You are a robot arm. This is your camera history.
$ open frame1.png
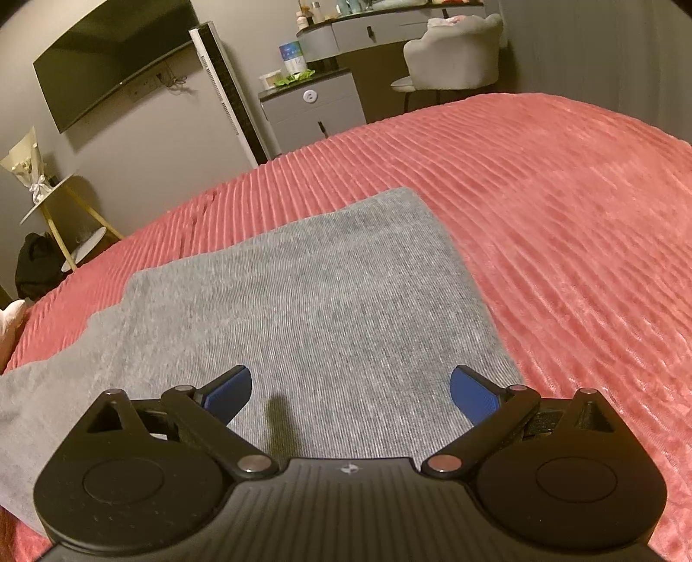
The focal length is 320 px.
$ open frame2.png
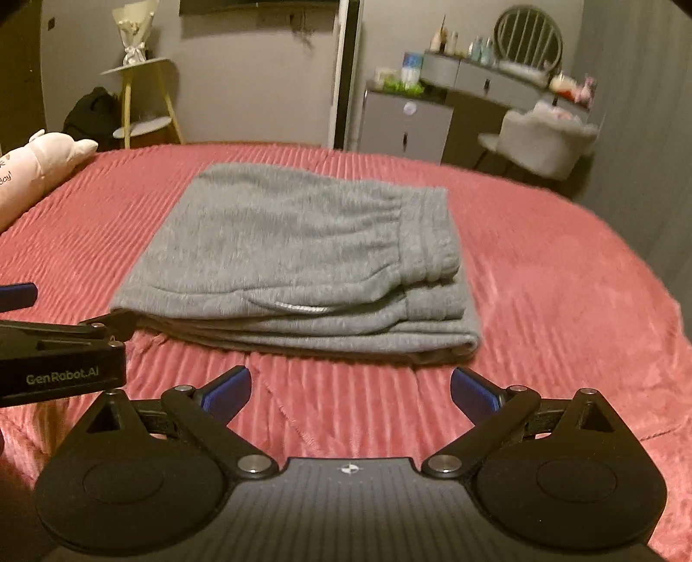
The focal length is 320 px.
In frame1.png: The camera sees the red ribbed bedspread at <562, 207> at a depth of 226 mm.
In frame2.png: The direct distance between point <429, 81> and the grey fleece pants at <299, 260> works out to 1554 mm.
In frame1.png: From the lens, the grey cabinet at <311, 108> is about 1233 mm away.
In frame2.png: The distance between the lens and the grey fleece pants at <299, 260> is 285 mm.
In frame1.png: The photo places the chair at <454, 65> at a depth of 1004 mm.
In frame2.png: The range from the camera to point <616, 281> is 428 mm.
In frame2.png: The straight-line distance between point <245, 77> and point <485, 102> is 1380 mm.
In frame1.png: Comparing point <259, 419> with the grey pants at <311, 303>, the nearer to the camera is point <259, 419>.
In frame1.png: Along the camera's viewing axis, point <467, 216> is 249 mm out.
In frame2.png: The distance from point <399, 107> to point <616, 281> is 1263 mm.
